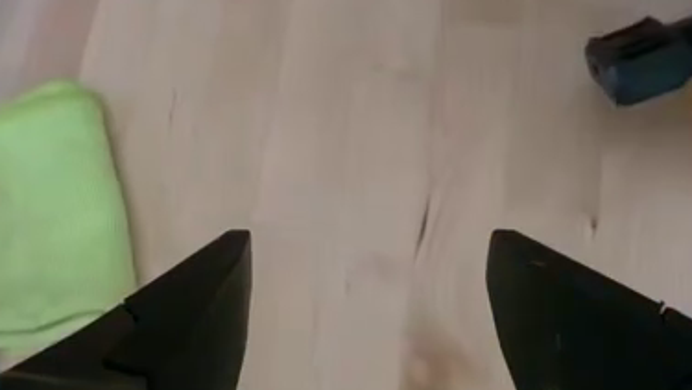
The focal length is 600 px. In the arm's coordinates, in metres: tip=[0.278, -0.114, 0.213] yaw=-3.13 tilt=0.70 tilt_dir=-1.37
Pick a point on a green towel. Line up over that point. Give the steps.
Green towel: pixel (47, 276)
Going straight down, the gripper lands at: (402, 338)
Gap right in the image ~ -0.204 m
Gap up in the image ~ 0.036 m
Image right, in the arm's axes = (cos(yaw), sin(yaw)) = (cos(-3.13), sin(-3.13)) = (-1.000, -0.012)
Image up, in the arm's axes = (-sin(yaw), cos(yaw)) = (0.012, -1.000)
Move = gap right * image right + gap up * image up = -0.204 * (-1.000, -0.012) + 0.036 * (0.012, -1.000) = (0.204, -0.034) m
New position = tip + move = (0.278, -0.114) + (0.204, -0.034) = (0.482, -0.148) m
Distance to move = sqrt(0.204**2 + (-0.034)**2) = 0.207 m
Lined up already (within 0.02 m)? 0.207 >= 0.02, so no
